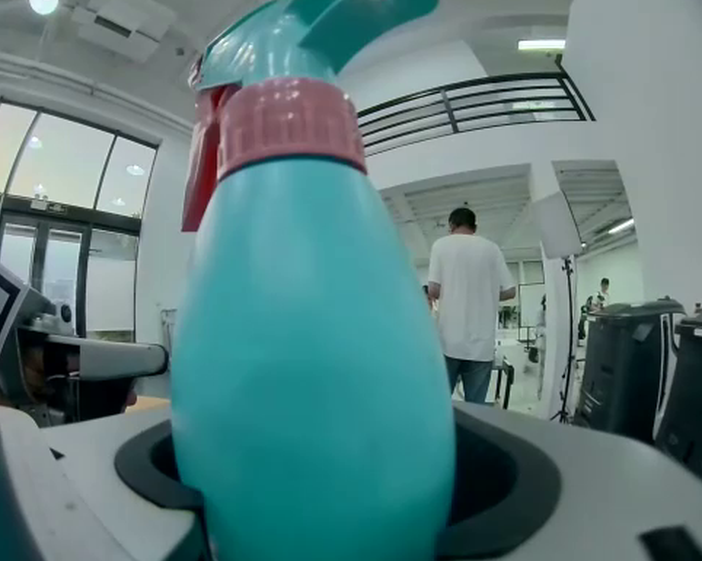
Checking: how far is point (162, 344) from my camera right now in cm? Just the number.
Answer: 295
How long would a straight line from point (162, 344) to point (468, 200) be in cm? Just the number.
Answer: 539
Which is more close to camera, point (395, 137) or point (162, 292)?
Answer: point (395, 137)
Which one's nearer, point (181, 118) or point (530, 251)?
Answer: point (181, 118)
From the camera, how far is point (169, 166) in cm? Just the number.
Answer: 315
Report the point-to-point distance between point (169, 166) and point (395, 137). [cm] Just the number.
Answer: 407
